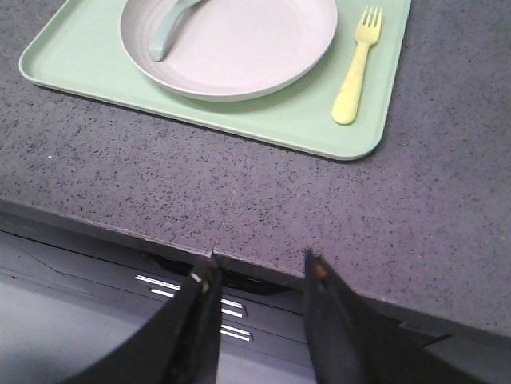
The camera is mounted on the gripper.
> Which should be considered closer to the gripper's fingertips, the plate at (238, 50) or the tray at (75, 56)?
The plate.
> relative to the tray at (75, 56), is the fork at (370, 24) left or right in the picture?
Right.
